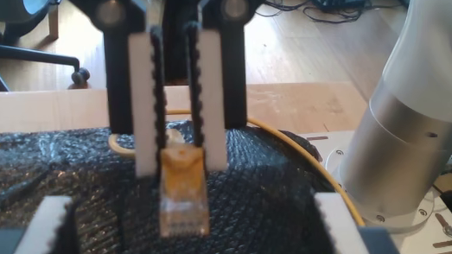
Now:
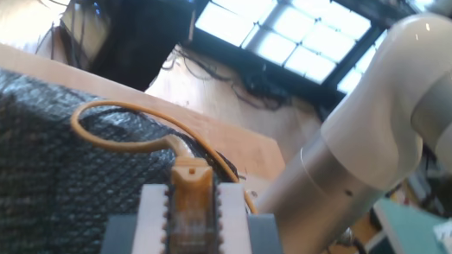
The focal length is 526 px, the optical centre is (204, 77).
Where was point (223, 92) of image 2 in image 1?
[297, 21]
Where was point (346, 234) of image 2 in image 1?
[450, 162]
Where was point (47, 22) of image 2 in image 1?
hidden
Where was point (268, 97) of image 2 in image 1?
[344, 8]
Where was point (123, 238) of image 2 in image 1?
on the gripper
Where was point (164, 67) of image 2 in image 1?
hidden
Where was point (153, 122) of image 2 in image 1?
hidden
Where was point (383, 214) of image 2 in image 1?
out of view
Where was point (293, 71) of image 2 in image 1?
out of view
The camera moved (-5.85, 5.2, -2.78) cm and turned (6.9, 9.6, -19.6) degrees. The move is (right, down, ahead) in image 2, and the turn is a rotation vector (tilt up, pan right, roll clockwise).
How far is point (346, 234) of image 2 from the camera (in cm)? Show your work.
Match in image 1: (450, 162)
Lens distortion: small
With the camera's turn undone = (450, 162) rotated by (-6.9, -9.6, 19.6) degrees = (306, 283)
Shift in y = 283 − 234 = 49 px
Pixels from centre = 283 − 77 = 206 px
Depth = (focal length × move down − pixels from centre × move ahead) / shift = (526 × 5.2 − 206 × (-2.78)) / 49 = (2735.2 − (-572.68)) / 49 = 3307.88 / 49 = 67.5 cm
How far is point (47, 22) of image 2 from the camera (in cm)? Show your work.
Match in image 1: hidden, so can't triangulate
Depth ≈ 221.4 cm
